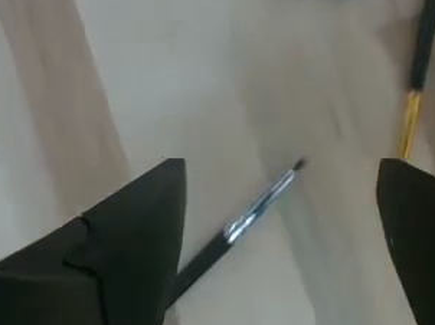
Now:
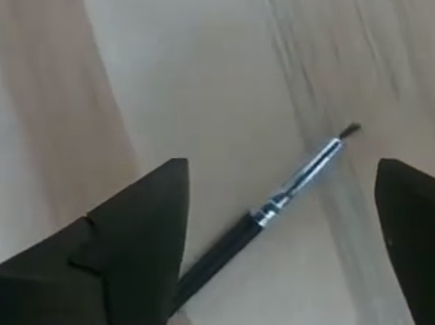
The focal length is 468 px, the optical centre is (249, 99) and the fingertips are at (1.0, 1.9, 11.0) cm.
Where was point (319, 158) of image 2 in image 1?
[278, 185]
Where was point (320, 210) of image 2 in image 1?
[281, 229]
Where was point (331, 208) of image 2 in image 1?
[289, 227]
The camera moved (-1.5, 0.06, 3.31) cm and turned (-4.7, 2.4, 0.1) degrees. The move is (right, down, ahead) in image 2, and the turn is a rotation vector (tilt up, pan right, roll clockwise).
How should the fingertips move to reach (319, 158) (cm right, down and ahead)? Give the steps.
In image 1: (278, 185)
Lens distortion: small
With the camera's turn undone = (278, 185) rotated by (4.7, -2.4, -0.1) degrees = (258, 146)
Shift in x = 258 - 319 = -61 px
Pixels from centre = 258 - 249 = 9 px
Depth = (focal length · move right - pixels from centre · move ahead) / shift = (468 · (-1.5) - 9 · 3.31) / (-61) = (-702 - 29.79) / (-61) = -731.79 / (-61) = 12.0 cm
Right of the camera = (x - centre x) · depth / focal length = (319 - 249) · 12.0 / 468 = 1.8 cm
Down from the camera = (y - centre y) · depth / focal length = (158 - 99) · 12.0 / 468 = 1.5 cm
Offset = (right, down, depth) - fingertips = (1.8, 1.5, 12.0) - (1.0, 1.9, 11.0) = (0.8, -0.4, 1.0) cm
Would closing now pinch that exact spot? maybe
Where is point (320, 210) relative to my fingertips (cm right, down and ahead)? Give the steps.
In image 1: (281, 229)
Lens distortion: small
With the camera's turn undone = (281, 229) rotated by (4.7, -2.4, -0.1) degrees = (261, 188)
Shift in x = 261 - 320 = -59 px
Pixels from centre = 261 - 249 = 12 px
Depth = (focal length · move right - pixels from centre · move ahead) / shift = (468 · (-1.5) - 12 · 3.31) / (-59) = (-702 - 39.72) / (-59) = -741.72 / (-59) = 12.6 cm
Right of the camera = (x - centre x) · depth / focal length = (320 - 249) · 12.6 / 468 = 1.9 cm
Down from the camera = (y - centre y) · depth / focal length = (210 - 99) · 12.6 / 468 = 3.0 cm
Offset = (right, down, depth) - fingertips = (1.9, 3.0, 12.6) - (1.0, 1.9, 11.0) = (0.9, 1.1, 1.6) cm
Would closing now pinch that exact spot? maybe
